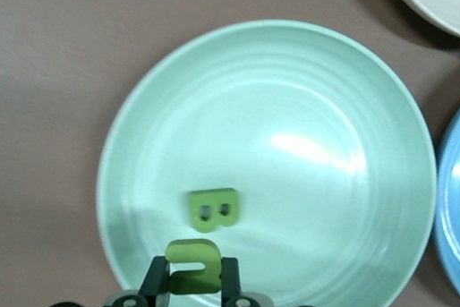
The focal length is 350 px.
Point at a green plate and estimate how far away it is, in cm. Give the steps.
Position in the image: (303, 72)
Opposite edges: (108, 135), (435, 196)
Apparent span = sqrt((435 - 108)^2 + (196 - 135)^2) = 333 px
True span ≈ 19.2 cm
Depth = focal length * true span / apparent span = 350 * 19.2 / 333 = 20.2 cm
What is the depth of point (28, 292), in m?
0.211
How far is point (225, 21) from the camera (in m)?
0.210
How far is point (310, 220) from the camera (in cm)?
22.4
